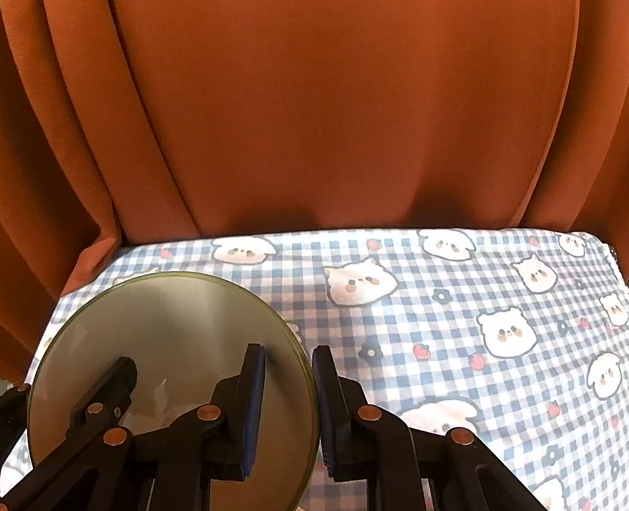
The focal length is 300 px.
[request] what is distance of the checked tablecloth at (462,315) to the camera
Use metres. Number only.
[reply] 0.382
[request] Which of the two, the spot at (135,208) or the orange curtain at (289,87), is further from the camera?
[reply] spot at (135,208)
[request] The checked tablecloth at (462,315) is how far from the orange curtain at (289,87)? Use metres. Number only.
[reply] 0.370
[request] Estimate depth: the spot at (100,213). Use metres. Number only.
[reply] 0.367
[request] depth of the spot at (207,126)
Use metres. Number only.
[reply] 0.347
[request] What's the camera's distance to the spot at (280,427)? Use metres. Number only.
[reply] 0.105
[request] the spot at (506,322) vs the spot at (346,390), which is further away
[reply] spot at (506,322)
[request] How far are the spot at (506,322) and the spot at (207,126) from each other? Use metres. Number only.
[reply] 0.488
